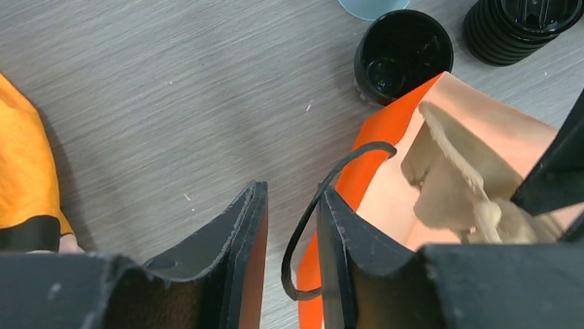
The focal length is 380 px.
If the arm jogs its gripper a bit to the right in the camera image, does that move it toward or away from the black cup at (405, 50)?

toward

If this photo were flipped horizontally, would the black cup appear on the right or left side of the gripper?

left

